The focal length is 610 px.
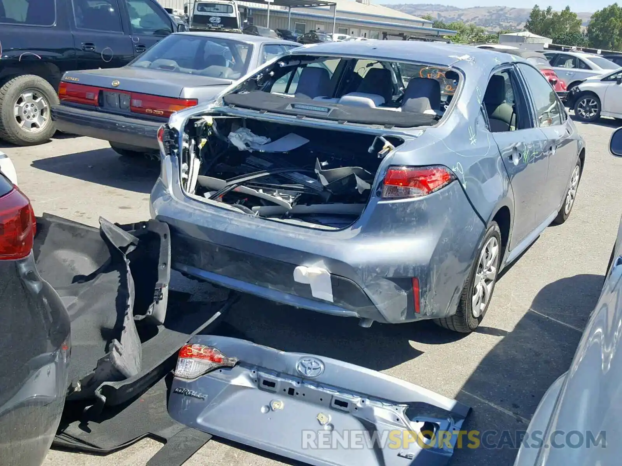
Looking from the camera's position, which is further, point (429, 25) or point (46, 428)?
point (429, 25)

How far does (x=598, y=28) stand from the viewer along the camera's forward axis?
68.7m

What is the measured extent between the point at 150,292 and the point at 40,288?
140cm

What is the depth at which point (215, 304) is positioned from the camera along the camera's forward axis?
3.63 meters

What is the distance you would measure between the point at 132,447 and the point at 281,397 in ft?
2.27

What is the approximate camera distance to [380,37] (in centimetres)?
4806

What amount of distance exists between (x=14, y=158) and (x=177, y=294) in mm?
4617

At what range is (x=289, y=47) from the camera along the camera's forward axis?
25.7 ft

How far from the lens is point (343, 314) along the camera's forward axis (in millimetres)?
3057

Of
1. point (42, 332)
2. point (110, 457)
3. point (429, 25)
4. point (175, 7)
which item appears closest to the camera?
point (42, 332)

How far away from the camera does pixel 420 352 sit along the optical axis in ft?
11.9

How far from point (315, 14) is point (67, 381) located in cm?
4395

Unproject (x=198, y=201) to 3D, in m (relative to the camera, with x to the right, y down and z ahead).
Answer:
(-0.64, -0.18, 3.48)

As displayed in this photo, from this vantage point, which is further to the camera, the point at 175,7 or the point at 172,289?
the point at 175,7

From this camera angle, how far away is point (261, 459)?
8.87 feet

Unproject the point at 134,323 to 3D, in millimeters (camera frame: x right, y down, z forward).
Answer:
(-872, 446, 3014)

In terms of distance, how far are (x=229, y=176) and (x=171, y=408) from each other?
174 cm

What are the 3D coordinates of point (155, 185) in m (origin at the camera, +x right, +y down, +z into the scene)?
(-0.96, -0.30, 3.76)

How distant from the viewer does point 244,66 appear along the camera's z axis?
6.97 metres

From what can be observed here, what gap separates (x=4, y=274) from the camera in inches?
73.5

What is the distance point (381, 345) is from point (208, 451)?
135 cm

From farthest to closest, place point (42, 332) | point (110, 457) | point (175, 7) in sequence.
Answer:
point (175, 7)
point (110, 457)
point (42, 332)

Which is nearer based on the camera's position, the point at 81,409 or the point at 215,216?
the point at 81,409
